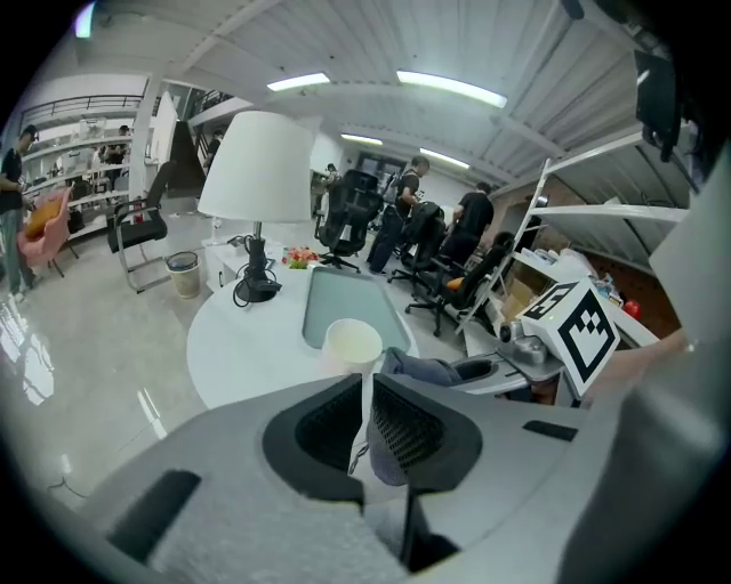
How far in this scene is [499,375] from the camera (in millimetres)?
110

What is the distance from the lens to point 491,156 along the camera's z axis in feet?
8.22

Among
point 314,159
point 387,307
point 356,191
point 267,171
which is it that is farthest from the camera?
point 314,159

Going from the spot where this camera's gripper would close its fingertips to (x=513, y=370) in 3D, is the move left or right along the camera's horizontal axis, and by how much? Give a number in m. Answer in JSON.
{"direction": "right", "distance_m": 0.115}

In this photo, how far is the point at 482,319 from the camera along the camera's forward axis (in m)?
2.10

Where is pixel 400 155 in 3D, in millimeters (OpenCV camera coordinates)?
(989, -3821, 4076)

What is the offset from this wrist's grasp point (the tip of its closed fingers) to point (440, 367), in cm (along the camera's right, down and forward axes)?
(6.5, 2.1, 4.2)

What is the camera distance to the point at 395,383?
93 mm

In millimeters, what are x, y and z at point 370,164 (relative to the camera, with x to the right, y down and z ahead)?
(161, -3747, 4441)

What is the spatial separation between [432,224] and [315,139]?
3976 millimetres

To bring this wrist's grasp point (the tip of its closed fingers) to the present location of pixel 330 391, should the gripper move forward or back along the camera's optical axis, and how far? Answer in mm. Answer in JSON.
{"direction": "back", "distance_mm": 28}

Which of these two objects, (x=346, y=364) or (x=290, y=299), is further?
(x=290, y=299)

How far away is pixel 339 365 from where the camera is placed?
209 millimetres

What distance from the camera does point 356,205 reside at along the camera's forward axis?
1.50 meters

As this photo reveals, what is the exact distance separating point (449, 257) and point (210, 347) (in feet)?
6.62

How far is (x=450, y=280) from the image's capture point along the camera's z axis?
1.61 metres

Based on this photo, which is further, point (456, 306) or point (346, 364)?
point (456, 306)

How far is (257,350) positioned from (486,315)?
9.051ft

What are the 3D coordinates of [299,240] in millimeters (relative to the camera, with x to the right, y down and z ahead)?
(-1078, -843, 2687)

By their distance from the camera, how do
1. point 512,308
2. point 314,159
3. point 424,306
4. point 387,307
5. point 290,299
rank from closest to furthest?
point 290,299 → point 387,307 → point 512,308 → point 424,306 → point 314,159

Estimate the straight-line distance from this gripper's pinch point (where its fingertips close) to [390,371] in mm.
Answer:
42

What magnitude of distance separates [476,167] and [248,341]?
4.96 m

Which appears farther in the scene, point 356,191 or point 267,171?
point 356,191

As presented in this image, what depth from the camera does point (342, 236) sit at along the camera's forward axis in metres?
1.64

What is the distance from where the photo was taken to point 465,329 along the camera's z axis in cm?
164.7

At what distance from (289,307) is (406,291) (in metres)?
1.94

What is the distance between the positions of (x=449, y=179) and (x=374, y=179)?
3899mm
